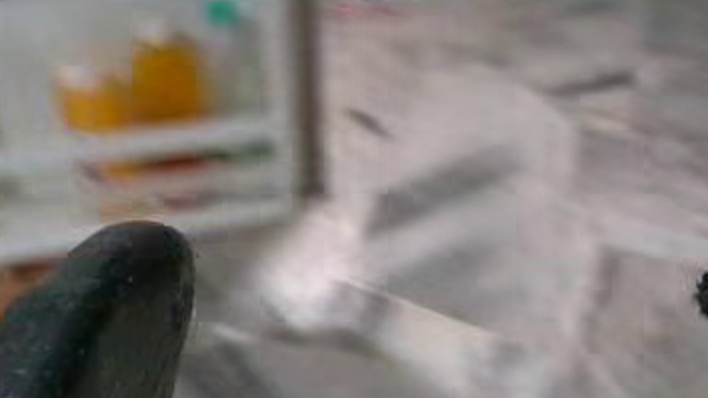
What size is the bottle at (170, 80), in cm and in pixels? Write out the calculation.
Physical size ~ 9.4 cm
Edge pixels: (166, 25), (173, 121)
Size in the image = sqrt((173 - 166)**2 + (121 - 25)**2) = 96 px
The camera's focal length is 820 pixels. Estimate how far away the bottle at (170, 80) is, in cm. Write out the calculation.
Distance from the camera = focal length * physical size / size in the image = 820 * 9.4 / 96 = 80.3 cm
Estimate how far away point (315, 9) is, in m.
0.830
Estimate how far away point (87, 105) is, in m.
0.792
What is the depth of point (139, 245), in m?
0.086
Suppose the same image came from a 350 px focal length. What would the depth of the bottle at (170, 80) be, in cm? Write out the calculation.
Distance from the camera = focal length * physical size / size in the image = 350 * 9.4 / 96 = 34.3 cm
